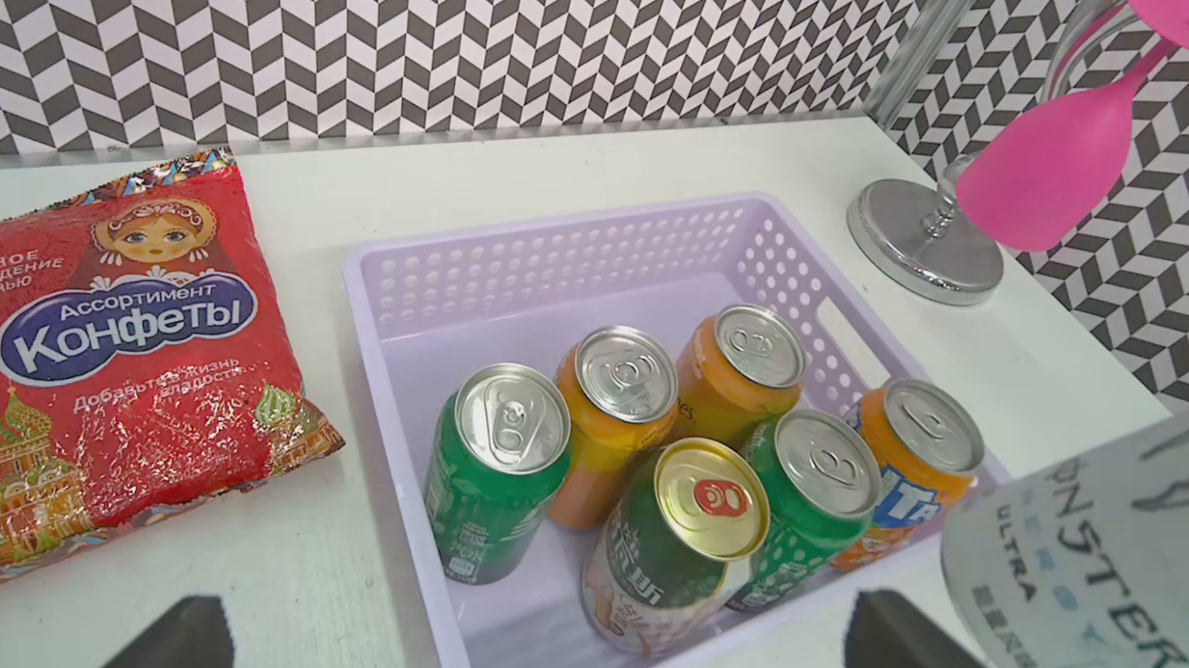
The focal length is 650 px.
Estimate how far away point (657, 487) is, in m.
0.301
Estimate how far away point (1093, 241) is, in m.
0.680
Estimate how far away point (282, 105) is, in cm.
56.0
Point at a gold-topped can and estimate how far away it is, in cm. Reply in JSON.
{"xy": [686, 527], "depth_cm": 29.1}
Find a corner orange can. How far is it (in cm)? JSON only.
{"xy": [917, 427], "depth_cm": 34.8}
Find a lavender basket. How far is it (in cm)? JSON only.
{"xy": [473, 299], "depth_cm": 47.0}
